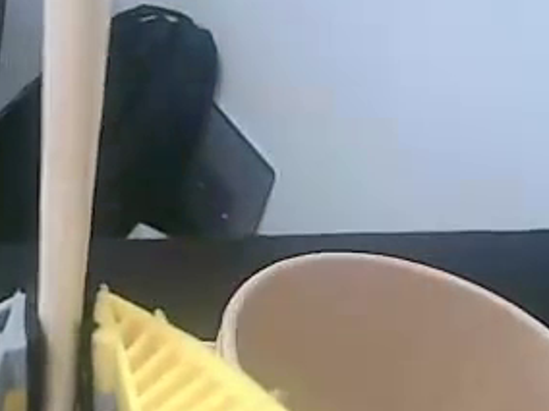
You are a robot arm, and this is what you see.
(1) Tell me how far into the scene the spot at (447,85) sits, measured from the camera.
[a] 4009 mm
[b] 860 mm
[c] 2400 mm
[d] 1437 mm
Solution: [b]
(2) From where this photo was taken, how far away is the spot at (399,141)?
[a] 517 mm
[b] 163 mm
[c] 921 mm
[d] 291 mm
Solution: [c]
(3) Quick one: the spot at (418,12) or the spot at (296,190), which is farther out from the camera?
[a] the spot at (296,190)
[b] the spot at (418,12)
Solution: [a]
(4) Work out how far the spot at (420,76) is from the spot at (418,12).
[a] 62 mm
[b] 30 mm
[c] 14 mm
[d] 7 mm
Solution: [a]
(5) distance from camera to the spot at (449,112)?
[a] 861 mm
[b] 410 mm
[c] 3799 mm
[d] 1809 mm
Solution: [a]
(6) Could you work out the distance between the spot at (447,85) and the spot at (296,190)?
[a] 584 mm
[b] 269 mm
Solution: [b]
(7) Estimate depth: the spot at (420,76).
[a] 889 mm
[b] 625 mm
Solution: [a]
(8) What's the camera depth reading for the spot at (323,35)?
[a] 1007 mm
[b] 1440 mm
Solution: [a]
